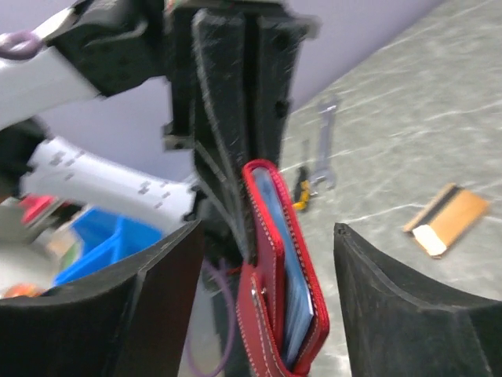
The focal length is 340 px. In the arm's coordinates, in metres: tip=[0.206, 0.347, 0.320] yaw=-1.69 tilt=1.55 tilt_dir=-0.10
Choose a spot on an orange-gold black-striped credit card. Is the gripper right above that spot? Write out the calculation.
Orange-gold black-striped credit card: pixel (438, 225)
Going straight down, the gripper lands at: (266, 229)
Gap right in the image ≈ 0.044 m
Gap up in the image ≈ 0.147 m
Image right, in the arm's axes = (cos(yaw), sin(yaw)) = (cos(-1.69), sin(-1.69)) = (-0.119, -0.993)
Image up, in the arm's axes = (-sin(yaw), cos(yaw)) = (0.993, -0.119)
Move = gap right × image right + gap up × image up = 0.044 × (-0.119, -0.993) + 0.147 × (0.993, -0.119) = (0.141, -0.061) m
New position = tip + move = (0.206, 0.347) + (0.141, -0.061) = (0.347, 0.286) m
Length of the move = √(0.141² + (-0.061)²) = 0.154 m
Lined up (within 0.02 m)? 0.154 ≥ 0.02, so no
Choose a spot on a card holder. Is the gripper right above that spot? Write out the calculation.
Card holder: pixel (260, 333)
Going straight down, the gripper lands at: (266, 229)
Gap right in the image ≈ -0.023 m
Gap up in the image ≈ -0.033 m
Image right, in the arm's axes = (cos(yaw), sin(yaw)) = (cos(-1.69), sin(-1.69)) = (-0.119, -0.993)
Image up, in the arm's axes = (-sin(yaw), cos(yaw)) = (0.993, -0.119)
Move = gap right × image right + gap up × image up = -0.023 × (-0.119, -0.993) + (-0.033) × (0.993, -0.119) = (-0.030, 0.027) m
New position = tip + move = (0.206, 0.347) + (-0.030, 0.027) = (0.176, 0.374) m
Length of the move = √((-0.030)² + 0.027²) = 0.040 m
Lined up (within 0.02 m)? 0.040 ≥ 0.02, so no
